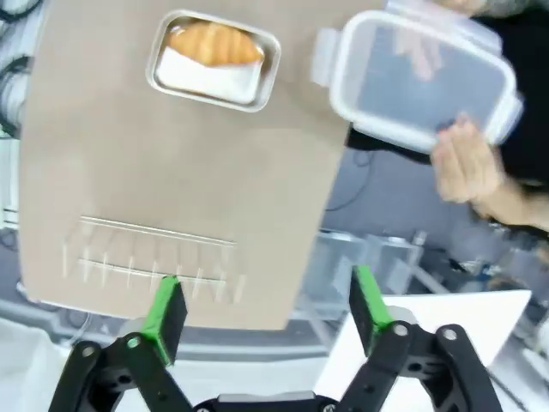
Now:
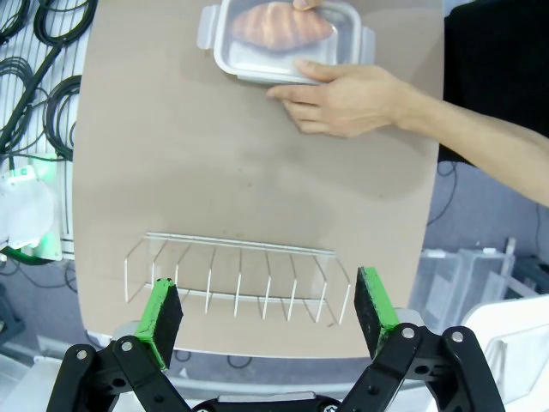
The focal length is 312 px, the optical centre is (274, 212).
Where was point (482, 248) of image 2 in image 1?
[390, 237]
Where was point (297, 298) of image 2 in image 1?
[203, 278]
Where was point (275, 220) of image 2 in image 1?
[188, 214]
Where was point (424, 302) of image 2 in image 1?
[330, 279]
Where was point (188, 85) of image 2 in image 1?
[125, 92]
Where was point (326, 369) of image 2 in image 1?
[235, 332]
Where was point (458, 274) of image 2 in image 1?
[364, 257]
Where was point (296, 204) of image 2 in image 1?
[206, 202]
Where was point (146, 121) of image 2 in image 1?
[86, 121]
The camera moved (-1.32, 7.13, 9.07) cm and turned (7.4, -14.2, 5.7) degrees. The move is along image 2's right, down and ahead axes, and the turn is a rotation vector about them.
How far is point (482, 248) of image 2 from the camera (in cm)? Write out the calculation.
Match in image 1: (390, 237)
Lens distortion: too large to triangulate
Depth by eye ~ 149.2 cm
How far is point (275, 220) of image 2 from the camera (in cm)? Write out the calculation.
Match in image 1: (188, 214)
Lens distortion: small
With the camera's turn undone = (188, 214) rotated by (-7.4, 14.2, -5.7) degrees = (270, 258)
Shift in y = 258 - 220 = 38 px
Pixels from centre = 258 - 212 = 46 px
Depth = (focal length * move down - pixels from centre * move ahead) / shift = (312 * 7.13 - 46 * 9.07) / 38 = (2224.56 - 417.22) / 38 = 1807.34 / 38 = 47.6 cm
